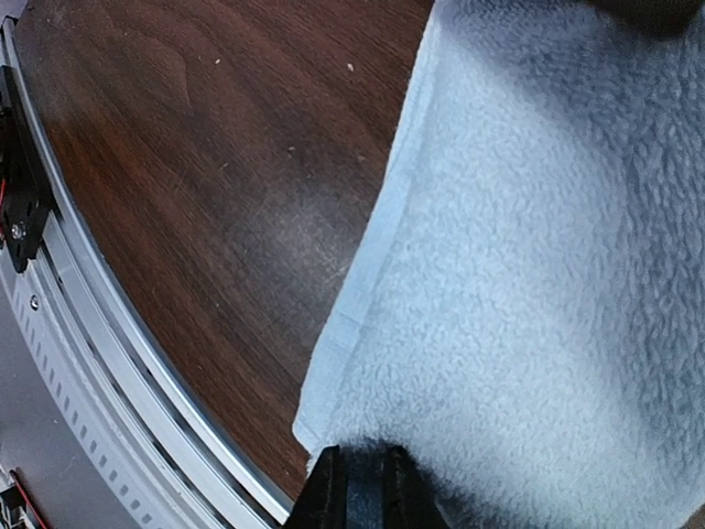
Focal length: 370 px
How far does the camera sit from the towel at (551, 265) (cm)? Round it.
Close to 8 centimeters.
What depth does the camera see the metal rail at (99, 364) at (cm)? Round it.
Depth: 16 centimeters.
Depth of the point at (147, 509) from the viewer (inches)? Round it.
Maybe 6 inches.
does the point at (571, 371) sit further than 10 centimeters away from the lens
No
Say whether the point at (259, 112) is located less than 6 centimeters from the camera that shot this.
No
